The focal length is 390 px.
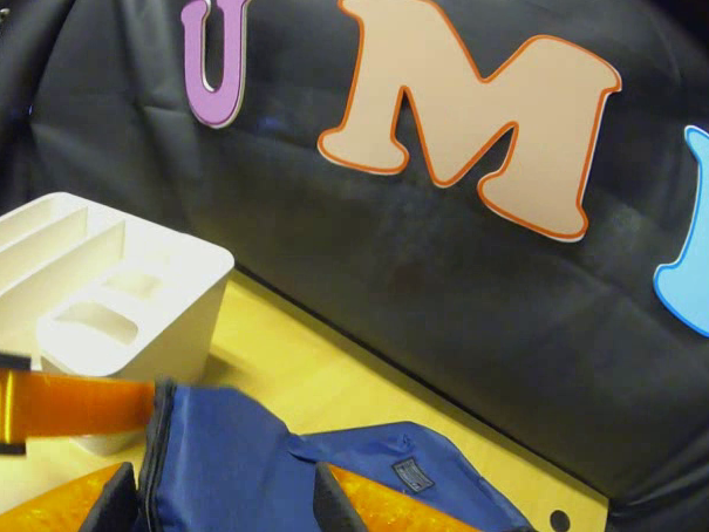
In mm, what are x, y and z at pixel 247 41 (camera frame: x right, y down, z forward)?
(-122, -388, 453)

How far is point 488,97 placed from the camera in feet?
1.235

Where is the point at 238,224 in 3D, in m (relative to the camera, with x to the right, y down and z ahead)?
(-0.196, -0.084, 0.620)

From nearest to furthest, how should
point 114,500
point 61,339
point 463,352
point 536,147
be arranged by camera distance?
point 114,500
point 61,339
point 536,147
point 463,352

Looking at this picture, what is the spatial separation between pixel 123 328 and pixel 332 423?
1.017 feet

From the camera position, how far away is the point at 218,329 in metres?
0.554

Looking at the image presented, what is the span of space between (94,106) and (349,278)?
66.1 centimetres

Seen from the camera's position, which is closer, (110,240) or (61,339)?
(61,339)

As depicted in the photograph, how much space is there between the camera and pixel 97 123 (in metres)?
0.604

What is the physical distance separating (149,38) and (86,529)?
0.748 m

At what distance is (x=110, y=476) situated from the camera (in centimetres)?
9.4

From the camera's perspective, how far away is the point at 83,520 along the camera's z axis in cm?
6.1

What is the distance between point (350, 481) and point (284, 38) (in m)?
0.567

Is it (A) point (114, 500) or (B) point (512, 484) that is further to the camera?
(B) point (512, 484)

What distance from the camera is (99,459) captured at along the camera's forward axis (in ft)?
0.860

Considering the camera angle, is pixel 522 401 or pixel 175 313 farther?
pixel 522 401

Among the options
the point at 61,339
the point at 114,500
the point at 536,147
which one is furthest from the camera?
the point at 536,147

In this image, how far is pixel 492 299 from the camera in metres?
0.479

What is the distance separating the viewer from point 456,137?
1.360 feet

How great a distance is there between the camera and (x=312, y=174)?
52.4 centimetres

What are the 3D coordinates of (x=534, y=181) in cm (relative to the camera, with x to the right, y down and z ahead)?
(21.8, -11.5, 39.4)

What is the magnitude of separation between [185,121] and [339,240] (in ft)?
1.157

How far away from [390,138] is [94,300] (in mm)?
395
